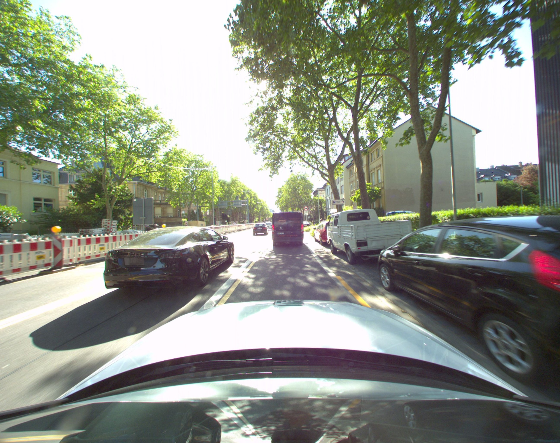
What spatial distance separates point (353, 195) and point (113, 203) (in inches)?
1253

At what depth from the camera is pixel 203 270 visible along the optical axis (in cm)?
520

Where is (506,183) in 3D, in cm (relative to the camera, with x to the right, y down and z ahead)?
(4197, -688, 3948)

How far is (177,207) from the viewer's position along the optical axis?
169ft

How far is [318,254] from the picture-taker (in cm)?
950

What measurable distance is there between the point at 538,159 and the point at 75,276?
19180 mm

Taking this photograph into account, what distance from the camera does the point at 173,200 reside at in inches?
1756

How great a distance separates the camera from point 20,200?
23268 mm

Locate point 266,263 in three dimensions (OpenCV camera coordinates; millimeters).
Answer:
(-629, 1560, 7652)

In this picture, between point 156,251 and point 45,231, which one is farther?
point 45,231

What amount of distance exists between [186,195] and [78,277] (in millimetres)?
38927

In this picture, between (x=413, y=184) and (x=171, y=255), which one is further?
(x=413, y=184)

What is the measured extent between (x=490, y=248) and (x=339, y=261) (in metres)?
5.65

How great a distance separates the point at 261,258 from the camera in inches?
349

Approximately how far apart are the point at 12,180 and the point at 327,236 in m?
34.0

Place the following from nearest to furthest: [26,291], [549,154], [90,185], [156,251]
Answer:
1. [156,251]
2. [26,291]
3. [549,154]
4. [90,185]

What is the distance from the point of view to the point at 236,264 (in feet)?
24.9

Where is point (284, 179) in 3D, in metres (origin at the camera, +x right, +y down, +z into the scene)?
(0.12, -13.01, 68.38)

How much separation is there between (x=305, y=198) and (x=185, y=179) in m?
37.6

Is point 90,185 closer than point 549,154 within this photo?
No

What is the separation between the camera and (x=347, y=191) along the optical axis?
4367 centimetres

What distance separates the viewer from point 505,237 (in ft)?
6.96

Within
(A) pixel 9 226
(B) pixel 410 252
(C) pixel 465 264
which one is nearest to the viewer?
(C) pixel 465 264
